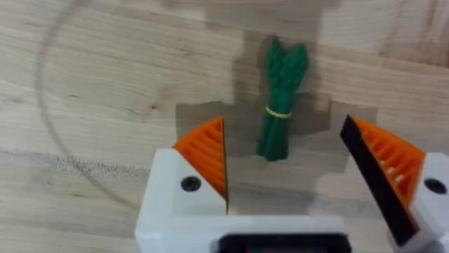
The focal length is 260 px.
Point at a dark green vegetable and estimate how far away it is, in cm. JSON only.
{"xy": [282, 98], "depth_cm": 15.1}
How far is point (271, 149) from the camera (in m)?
0.163
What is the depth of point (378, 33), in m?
0.142
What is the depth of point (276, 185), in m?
0.192
